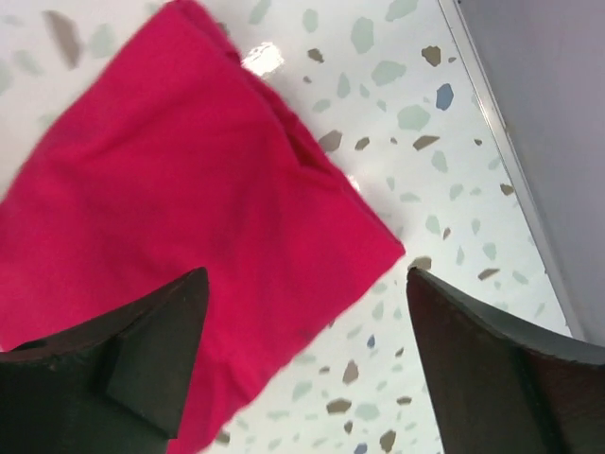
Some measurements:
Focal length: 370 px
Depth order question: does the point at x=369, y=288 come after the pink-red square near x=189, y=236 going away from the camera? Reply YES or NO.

YES

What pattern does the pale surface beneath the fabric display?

Terrazzo-like multicoloured speckles.

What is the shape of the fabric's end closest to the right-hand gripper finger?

A pointed corner.

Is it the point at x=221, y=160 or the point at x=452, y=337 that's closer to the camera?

the point at x=452, y=337

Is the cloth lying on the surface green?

No, it is pinkish red.

